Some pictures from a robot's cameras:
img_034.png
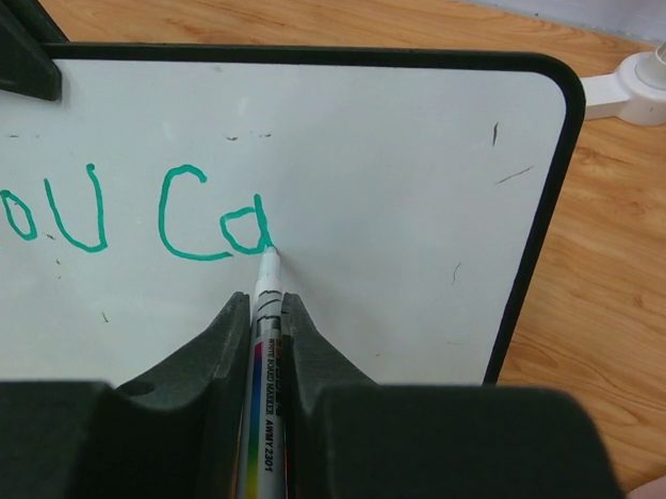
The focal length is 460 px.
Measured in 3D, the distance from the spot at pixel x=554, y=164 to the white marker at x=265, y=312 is 11 cm.
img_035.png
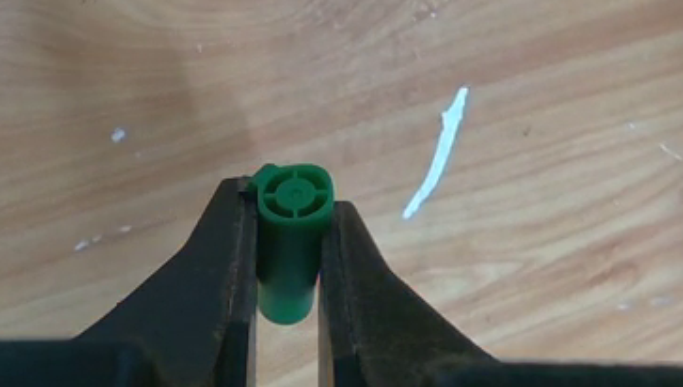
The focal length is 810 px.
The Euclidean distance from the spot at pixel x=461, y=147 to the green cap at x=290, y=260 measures 8 cm.
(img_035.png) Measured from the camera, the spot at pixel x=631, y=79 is 20 cm away.
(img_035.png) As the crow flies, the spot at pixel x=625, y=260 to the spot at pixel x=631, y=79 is 5 cm.
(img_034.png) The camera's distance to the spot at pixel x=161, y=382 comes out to 7 cm.
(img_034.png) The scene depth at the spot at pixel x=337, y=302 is 20 cm.
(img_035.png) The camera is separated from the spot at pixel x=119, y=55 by 16 cm.
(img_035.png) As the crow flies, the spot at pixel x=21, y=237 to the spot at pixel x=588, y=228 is 14 cm.
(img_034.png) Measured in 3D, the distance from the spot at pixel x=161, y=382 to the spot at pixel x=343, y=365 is 3 cm.
